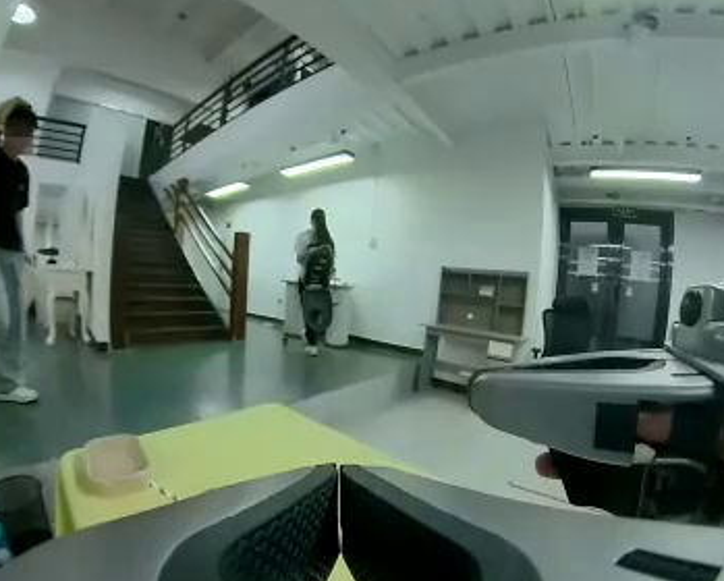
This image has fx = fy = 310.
Can you tell how far the spot at pixel (488, 310) is from the camera? In m, please. Reply in plain English. It's about 3.00m away.
At which pixel can you see any table, and how far away, in m? (237, 445), 0.68m
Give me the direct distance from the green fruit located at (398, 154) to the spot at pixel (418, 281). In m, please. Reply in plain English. I'd need a view that shows the green fruit, and this one doesn't.
